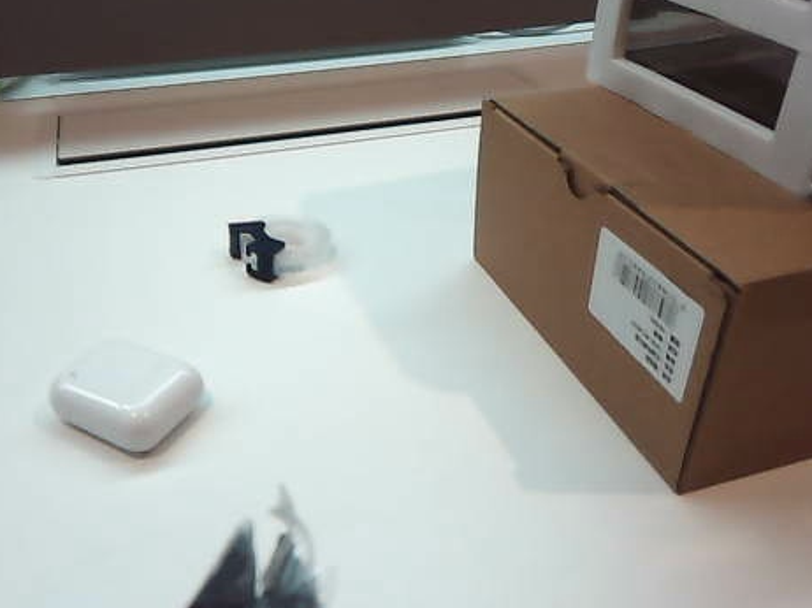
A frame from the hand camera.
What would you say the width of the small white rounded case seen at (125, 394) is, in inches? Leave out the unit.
2.1
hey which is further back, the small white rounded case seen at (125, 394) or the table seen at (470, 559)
small white rounded case
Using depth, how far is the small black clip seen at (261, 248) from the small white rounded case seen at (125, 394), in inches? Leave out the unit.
4.7
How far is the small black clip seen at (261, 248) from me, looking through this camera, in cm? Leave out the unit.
40.7
